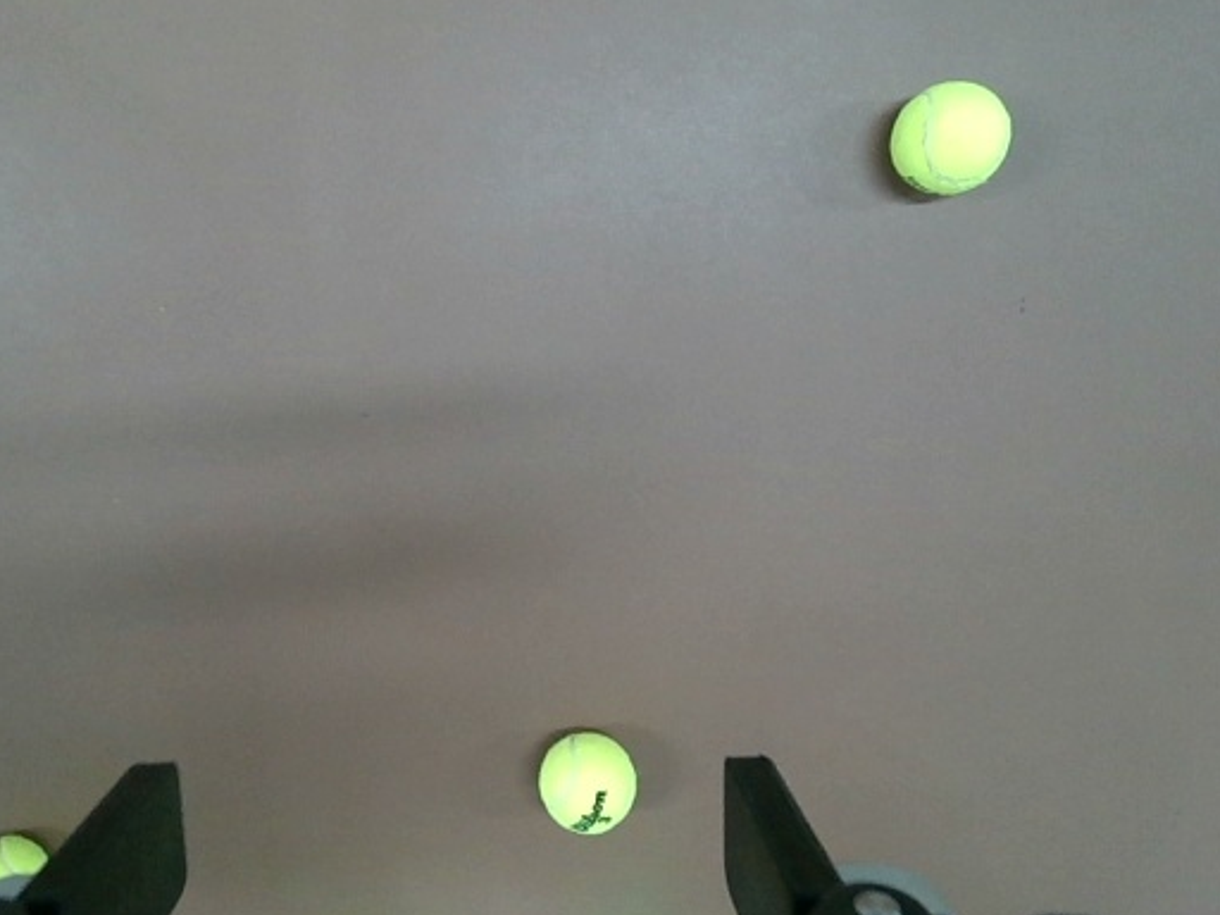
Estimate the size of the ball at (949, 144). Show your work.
Physical span ≈ 6.5 cm
Opposite edges: (949, 82), (949, 194)
Span in the image = 194 − 82 = 112 px
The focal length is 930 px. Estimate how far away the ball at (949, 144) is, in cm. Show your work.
Distance = focal length × physical span ÷ span in the image = 930 × 6.5 ÷ 112 = 54.0 cm
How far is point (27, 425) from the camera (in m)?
0.65
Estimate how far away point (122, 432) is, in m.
0.65
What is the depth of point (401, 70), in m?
0.59
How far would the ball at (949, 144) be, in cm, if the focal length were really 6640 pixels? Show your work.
Distance = focal length × physical span ÷ span in the image = 6640 × 6.5 ÷ 112 = 385.4 cm
